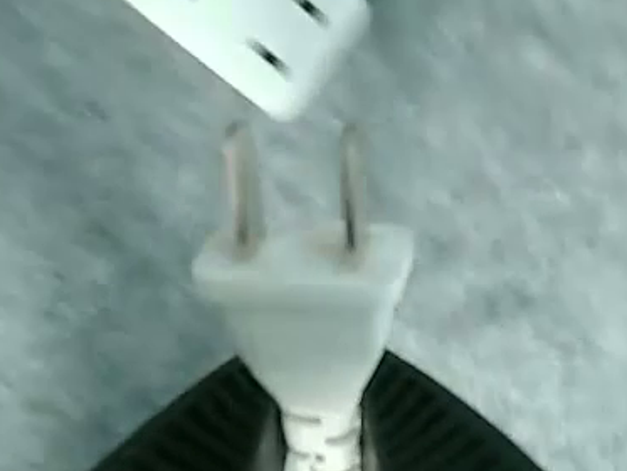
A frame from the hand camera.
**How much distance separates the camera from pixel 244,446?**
That's 0.103 m.

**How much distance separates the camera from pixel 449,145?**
That's 0.171 m.

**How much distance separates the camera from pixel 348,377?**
That's 0.113 m.

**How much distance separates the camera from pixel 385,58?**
That's 0.164 m.

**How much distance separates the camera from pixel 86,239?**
That's 0.186 m.

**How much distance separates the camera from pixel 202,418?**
That's 0.107 m.

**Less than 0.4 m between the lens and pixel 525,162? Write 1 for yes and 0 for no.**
1

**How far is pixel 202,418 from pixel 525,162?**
About 0.100 m apart.

